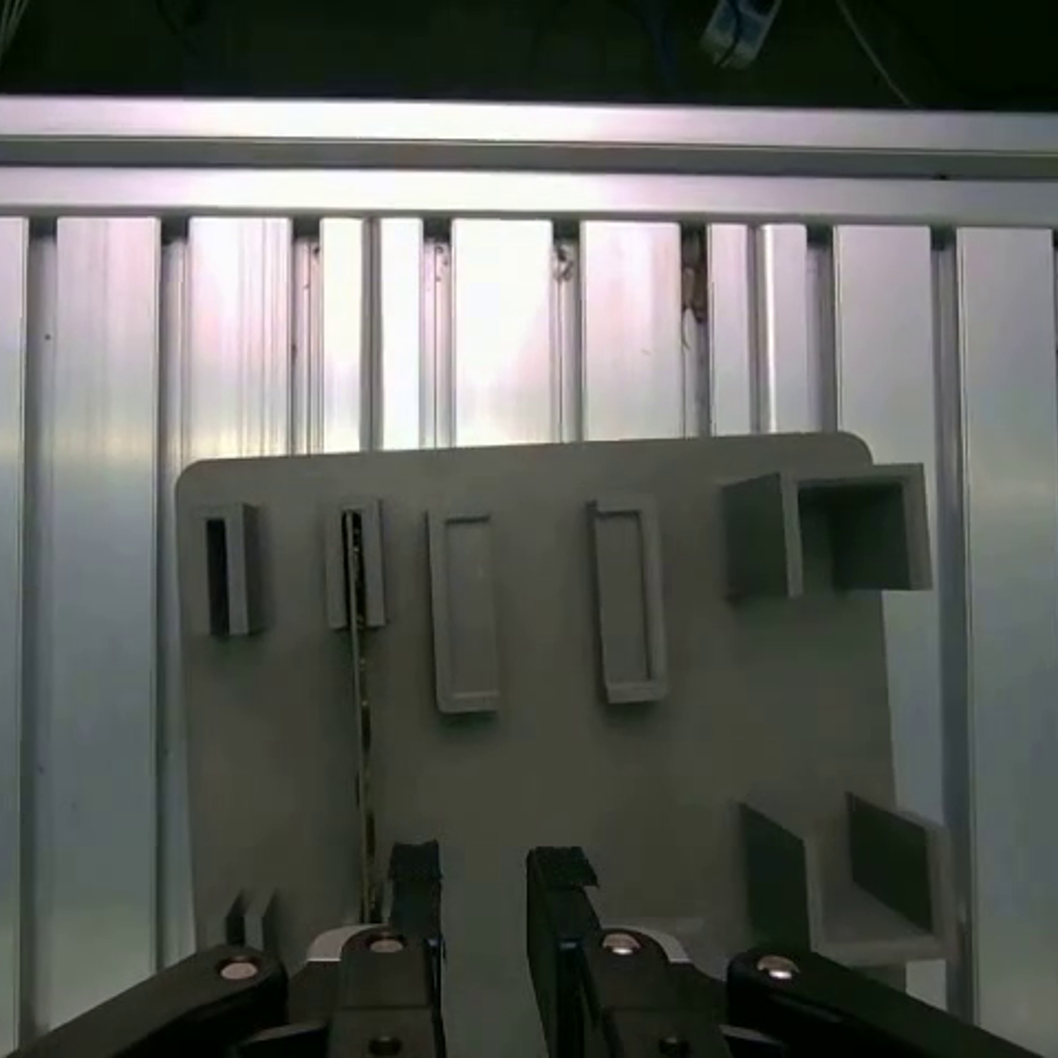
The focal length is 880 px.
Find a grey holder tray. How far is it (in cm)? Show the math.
Position in the image: (622, 640)
Endpoints: (190, 766), (888, 732)
Span in the image = √((888 − 190)² + (766 − 732)²) = 699 px
Actual span ≈ 20.5 cm
Distance = focal length × actual span ÷ span in the image = 880 × 20.5 ÷ 699 = 25.8 cm
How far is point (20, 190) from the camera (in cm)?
26.1
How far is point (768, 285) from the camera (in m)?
0.269
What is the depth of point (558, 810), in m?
0.251
